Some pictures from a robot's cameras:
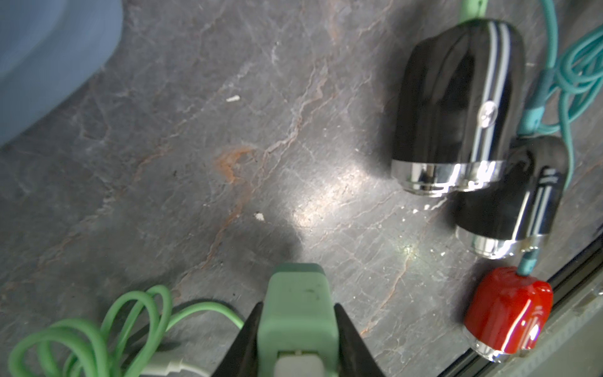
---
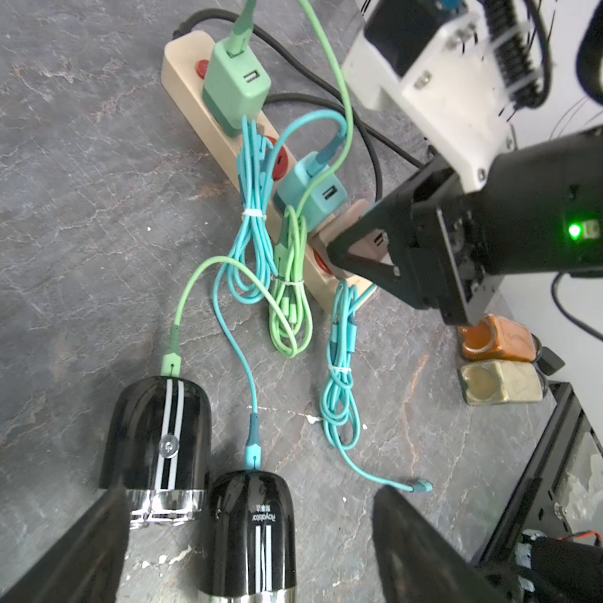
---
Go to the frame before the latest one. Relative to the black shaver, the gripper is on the left.
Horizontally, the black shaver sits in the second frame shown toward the left.
